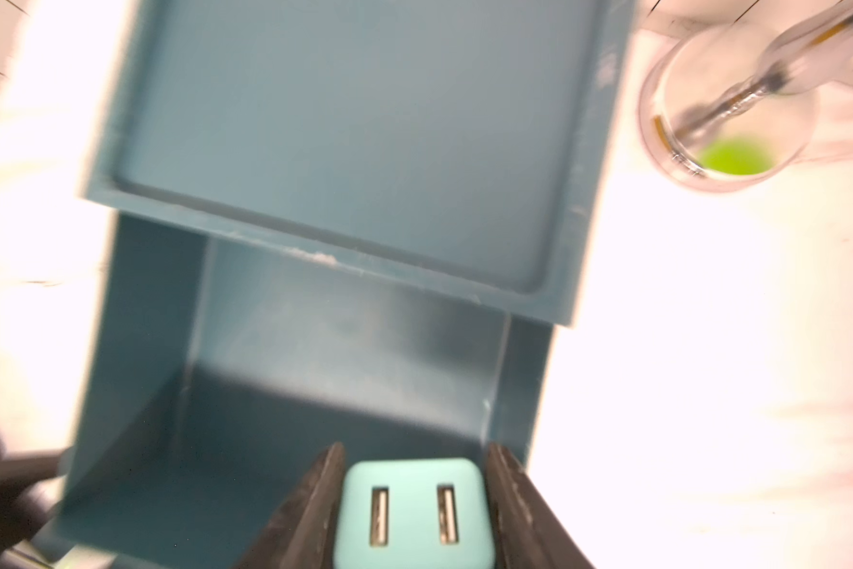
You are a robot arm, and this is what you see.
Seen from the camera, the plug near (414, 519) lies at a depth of 72 mm.
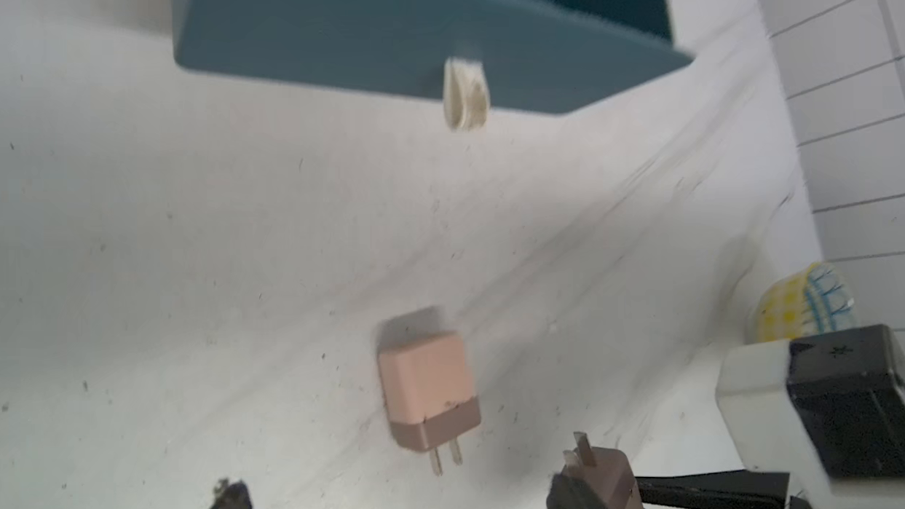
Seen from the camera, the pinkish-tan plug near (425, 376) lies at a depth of 239 mm.
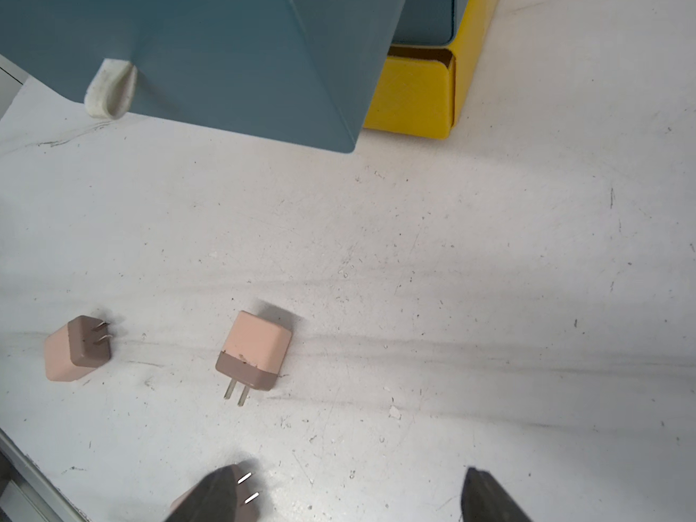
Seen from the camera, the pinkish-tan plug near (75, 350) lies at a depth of 308 mm.
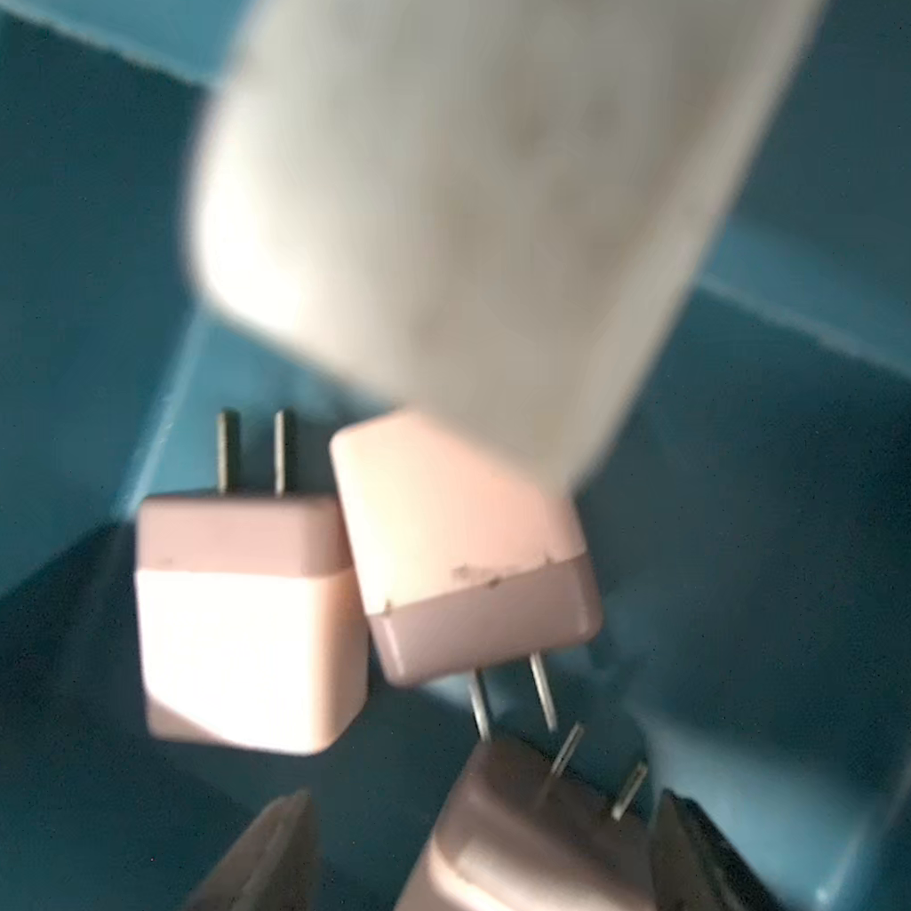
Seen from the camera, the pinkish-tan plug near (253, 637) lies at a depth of 107 mm.
